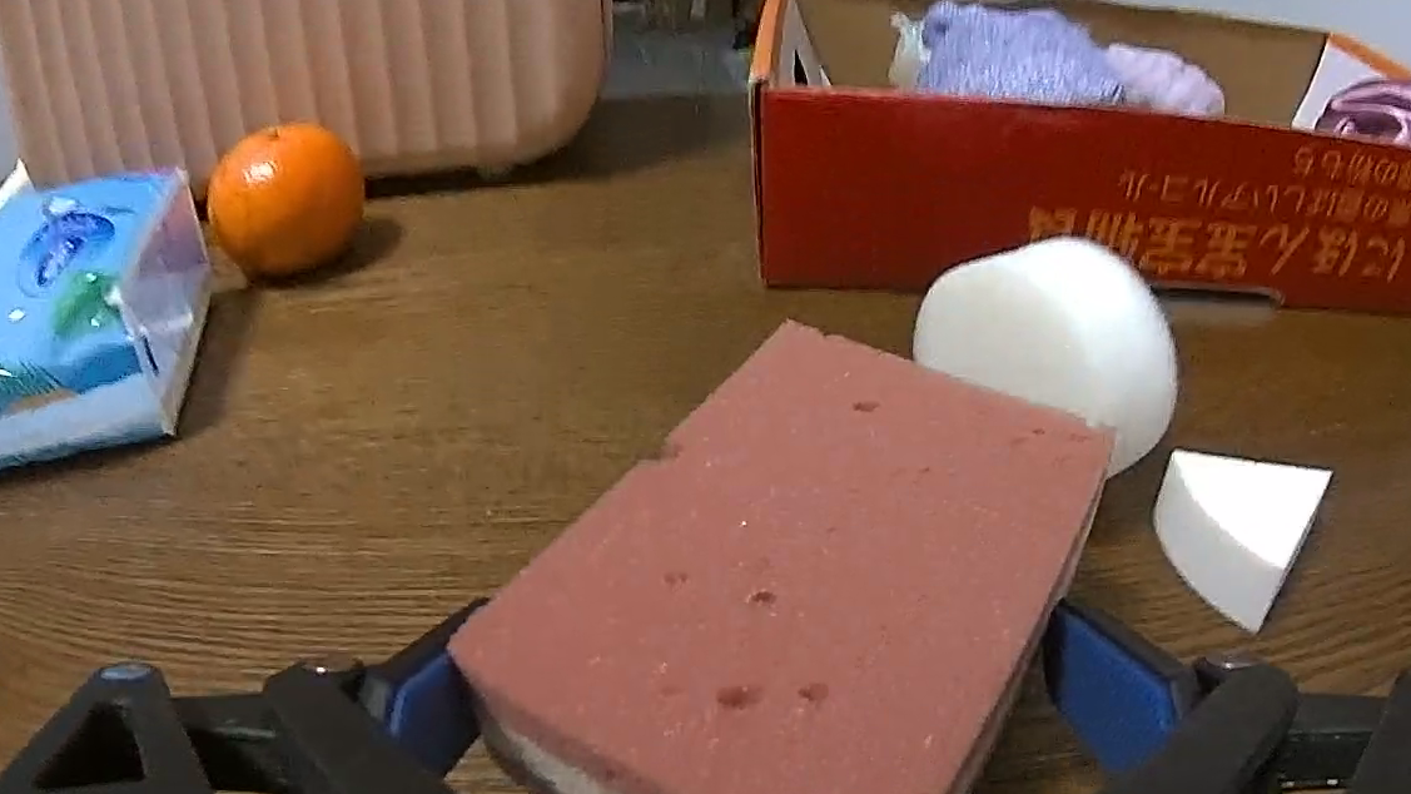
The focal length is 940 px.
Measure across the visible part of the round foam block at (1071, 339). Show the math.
True span: about 6.0 cm
Opposite edges: (949, 269), (1177, 400)
Span in pixels = sqrt((1177 - 949)^2 + (400 - 269)^2) = 263 px
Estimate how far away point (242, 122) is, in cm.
34.9
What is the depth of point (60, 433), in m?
0.22
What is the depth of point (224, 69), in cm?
33.5
